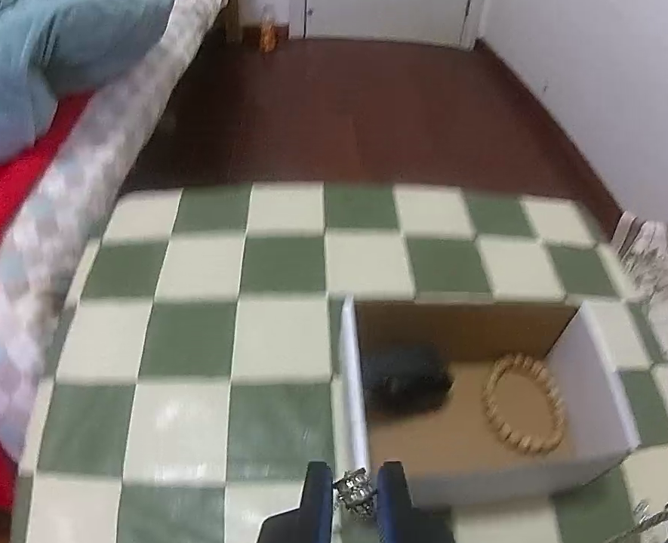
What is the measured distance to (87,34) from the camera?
1.568 feet

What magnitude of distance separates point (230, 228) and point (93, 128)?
332mm

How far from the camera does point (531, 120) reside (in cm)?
170.9

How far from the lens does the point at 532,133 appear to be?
1.630m

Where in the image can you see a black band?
(405, 374)

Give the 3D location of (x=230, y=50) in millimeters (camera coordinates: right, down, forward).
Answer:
(-498, -1086, 2033)

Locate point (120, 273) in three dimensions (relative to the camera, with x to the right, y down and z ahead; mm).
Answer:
(-204, -5, 412)

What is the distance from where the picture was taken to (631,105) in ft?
3.618

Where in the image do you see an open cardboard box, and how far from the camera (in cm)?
(598,370), 28.6 cm

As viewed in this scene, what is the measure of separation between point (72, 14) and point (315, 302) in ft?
1.526

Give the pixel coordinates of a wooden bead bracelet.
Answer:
(524, 404)

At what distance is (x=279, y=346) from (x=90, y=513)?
0.195 m

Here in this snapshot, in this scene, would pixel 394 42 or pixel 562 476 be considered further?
pixel 394 42

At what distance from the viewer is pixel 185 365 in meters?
0.346

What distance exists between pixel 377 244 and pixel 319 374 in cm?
15.5

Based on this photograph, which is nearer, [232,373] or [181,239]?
[232,373]

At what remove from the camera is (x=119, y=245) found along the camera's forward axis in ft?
1.436

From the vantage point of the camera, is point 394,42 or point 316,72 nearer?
point 316,72

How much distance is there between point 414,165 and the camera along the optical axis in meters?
1.381

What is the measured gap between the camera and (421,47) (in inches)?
86.37
